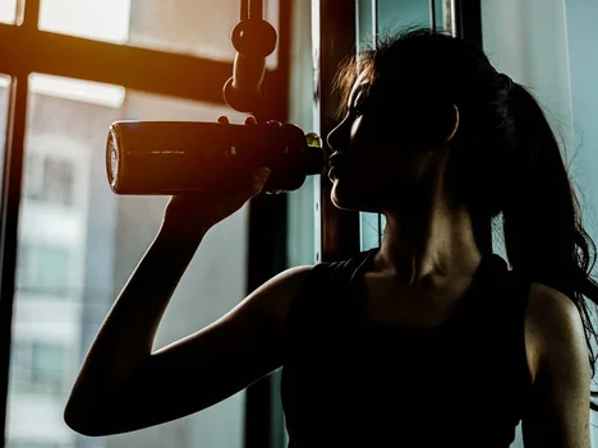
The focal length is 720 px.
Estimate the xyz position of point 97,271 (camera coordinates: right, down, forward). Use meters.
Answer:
(-0.42, 0.10, 1.50)

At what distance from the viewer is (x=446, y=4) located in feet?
3.52

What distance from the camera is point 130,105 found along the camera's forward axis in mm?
1446

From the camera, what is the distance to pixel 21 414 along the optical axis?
1269 mm

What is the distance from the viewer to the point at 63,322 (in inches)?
56.1

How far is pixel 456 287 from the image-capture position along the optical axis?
2.31 feet

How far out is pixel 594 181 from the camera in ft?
3.02

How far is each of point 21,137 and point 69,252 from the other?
0.31 m

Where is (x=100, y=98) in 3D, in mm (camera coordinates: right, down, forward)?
(-391, -246, 1424)

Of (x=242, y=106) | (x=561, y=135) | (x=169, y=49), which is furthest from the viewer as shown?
(x=169, y=49)

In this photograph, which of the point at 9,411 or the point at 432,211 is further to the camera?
the point at 9,411

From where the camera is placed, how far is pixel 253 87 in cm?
70

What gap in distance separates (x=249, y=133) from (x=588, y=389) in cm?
39

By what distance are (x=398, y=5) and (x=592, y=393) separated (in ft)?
2.03

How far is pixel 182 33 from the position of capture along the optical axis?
5.23 ft

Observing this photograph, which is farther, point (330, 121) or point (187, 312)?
point (187, 312)

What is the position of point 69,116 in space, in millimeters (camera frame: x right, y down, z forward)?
(-454, -212, 1436)

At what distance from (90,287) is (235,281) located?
11.8 inches

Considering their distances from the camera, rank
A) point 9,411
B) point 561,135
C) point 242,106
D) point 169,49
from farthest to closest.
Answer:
point 169,49, point 9,411, point 561,135, point 242,106

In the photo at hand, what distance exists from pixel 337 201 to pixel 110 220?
952 mm

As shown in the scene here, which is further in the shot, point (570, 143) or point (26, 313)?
point (26, 313)

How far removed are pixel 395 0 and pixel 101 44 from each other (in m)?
0.60

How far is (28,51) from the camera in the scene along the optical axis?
1309 millimetres
